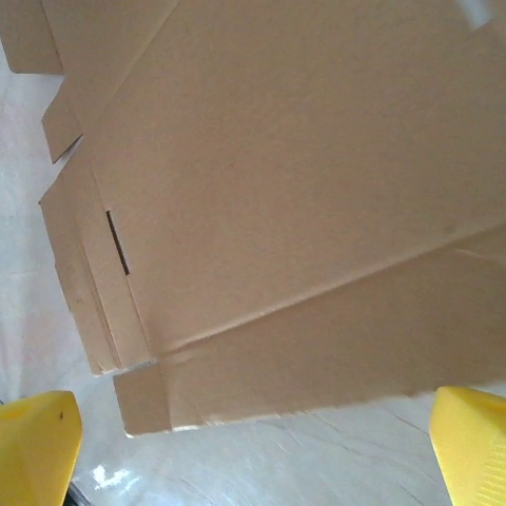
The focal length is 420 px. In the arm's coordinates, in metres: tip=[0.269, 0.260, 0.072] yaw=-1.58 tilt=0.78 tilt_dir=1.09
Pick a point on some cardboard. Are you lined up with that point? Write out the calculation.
Cardboard: at (307, 213)
Going straight down, the gripper lands at: (379, 337)
Error right in the image: about -0.028 m
Error up in the image: about 0.042 m
Image right, in the arm's axes = (cos(yaw), sin(yaw)) = (cos(-1.58), sin(-1.58)) = (-0.009, -1.000)
Image up, in the arm's axes = (-sin(yaw), cos(yaw)) = (1.000, -0.009)
Move = error right * image right + error up * image up = -0.028 * (-0.009, -1.000) + 0.042 * (1.000, -0.009) = (0.042, 0.028) m
Goal = tip + move = (0.269, 0.260) + (0.042, 0.028) = (0.311, 0.288) m
Distance to move = sqrt(0.042^2 + 0.028^2) = 0.050 m
Lined up (within 0.02 m)? 0.050 >= 0.02, so no
